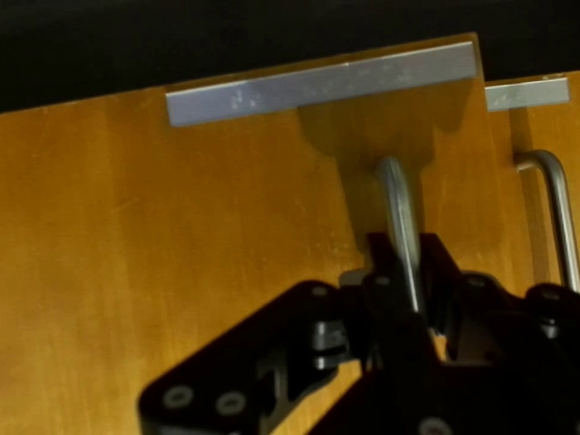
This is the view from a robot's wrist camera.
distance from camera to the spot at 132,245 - 201 millimeters
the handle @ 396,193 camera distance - 160 millimeters
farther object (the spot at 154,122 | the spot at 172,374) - the spot at 154,122
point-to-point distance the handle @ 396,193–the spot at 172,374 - 101 millimeters
